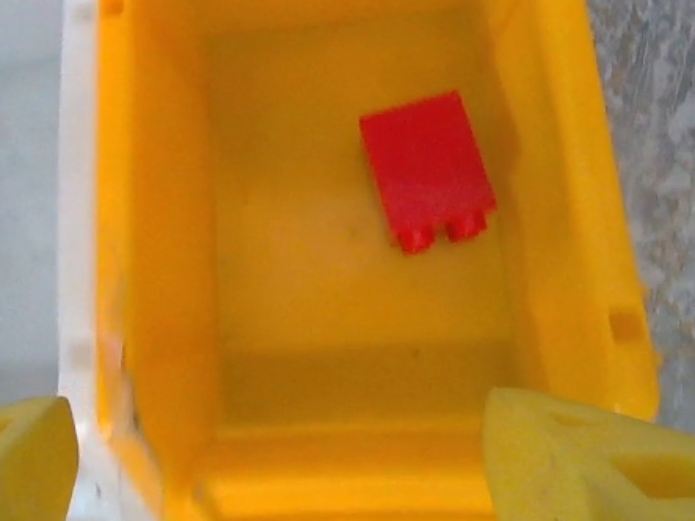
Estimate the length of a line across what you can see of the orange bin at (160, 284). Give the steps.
Physical size ≈ 12.0 cm
Edge pixels: (97, 244), (615, 165)
Size in the image = √((615 − 97)² + (244 − 165)²) = 524 px
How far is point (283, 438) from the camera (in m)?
0.19
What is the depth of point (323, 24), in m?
0.23
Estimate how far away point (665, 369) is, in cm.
19.3
